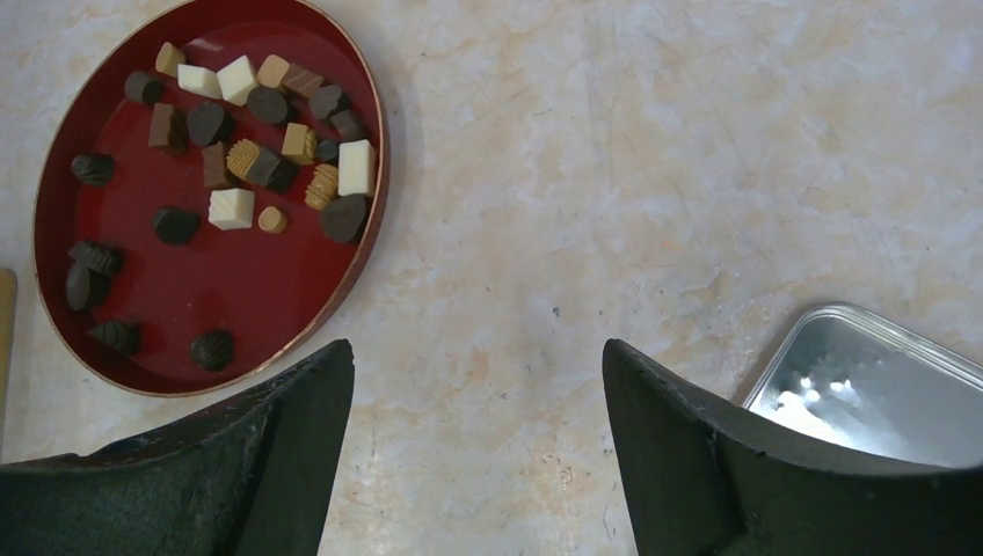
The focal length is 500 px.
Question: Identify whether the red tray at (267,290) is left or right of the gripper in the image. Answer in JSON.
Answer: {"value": "left"}

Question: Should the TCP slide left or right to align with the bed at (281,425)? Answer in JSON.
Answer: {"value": null}

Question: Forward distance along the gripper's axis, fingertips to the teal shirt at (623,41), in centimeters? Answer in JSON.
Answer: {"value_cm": null}

